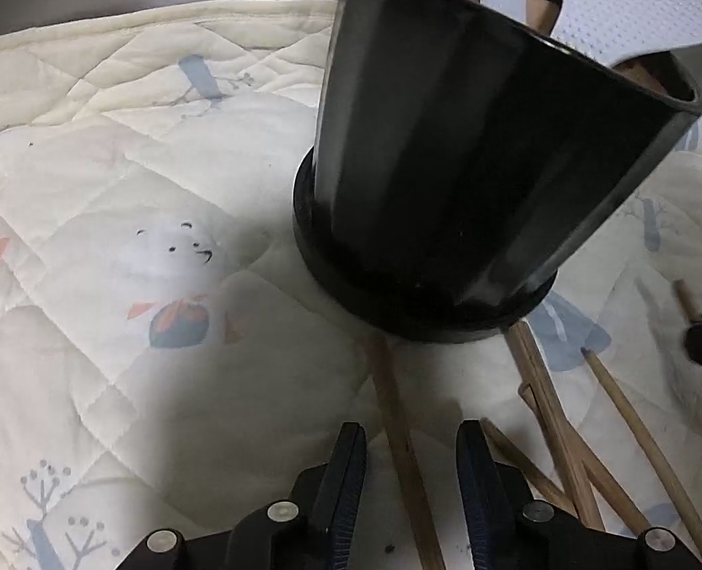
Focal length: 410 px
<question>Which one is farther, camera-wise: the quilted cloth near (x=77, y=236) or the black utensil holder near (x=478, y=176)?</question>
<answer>The quilted cloth, by depth.</answer>
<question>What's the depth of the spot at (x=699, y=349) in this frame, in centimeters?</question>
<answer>Depth: 12.6 centimeters.</answer>
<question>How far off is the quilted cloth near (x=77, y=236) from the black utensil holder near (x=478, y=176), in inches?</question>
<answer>Around 6.1 inches.</answer>
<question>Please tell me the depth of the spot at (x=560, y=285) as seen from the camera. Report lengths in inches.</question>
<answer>Maybe 6.6 inches.</answer>
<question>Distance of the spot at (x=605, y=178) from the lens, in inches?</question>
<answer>3.0 inches, roughly.</answer>
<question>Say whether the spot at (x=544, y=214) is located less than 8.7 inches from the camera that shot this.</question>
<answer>Yes.</answer>
